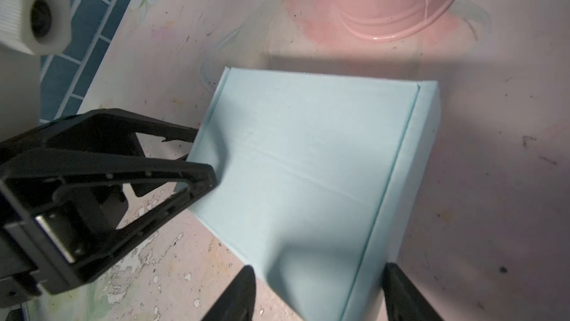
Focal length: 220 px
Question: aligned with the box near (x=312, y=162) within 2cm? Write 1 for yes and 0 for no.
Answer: 0

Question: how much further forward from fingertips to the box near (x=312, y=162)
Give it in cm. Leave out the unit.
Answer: 3

